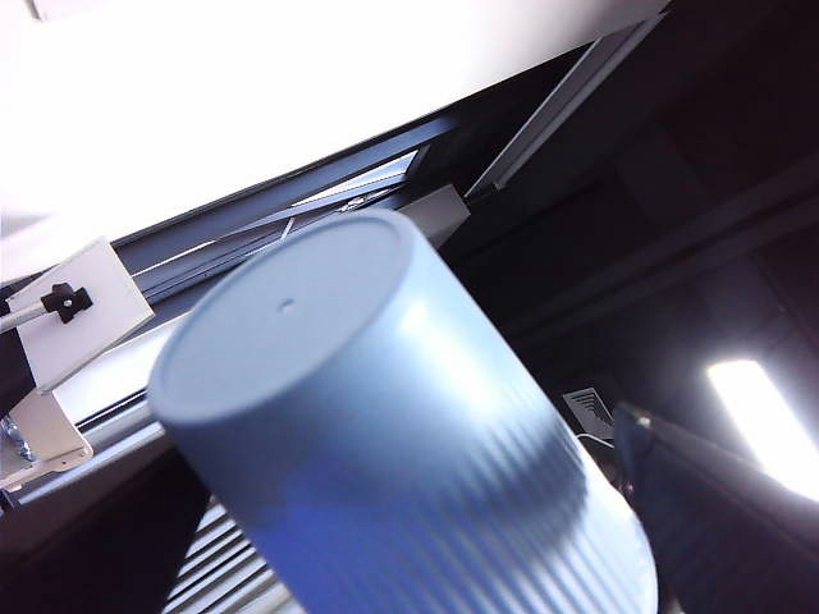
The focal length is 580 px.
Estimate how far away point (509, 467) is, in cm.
8.8
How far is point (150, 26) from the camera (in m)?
0.86
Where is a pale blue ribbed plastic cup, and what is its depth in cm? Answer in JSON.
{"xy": [339, 390], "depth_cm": 7.8}
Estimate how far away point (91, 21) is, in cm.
79.9
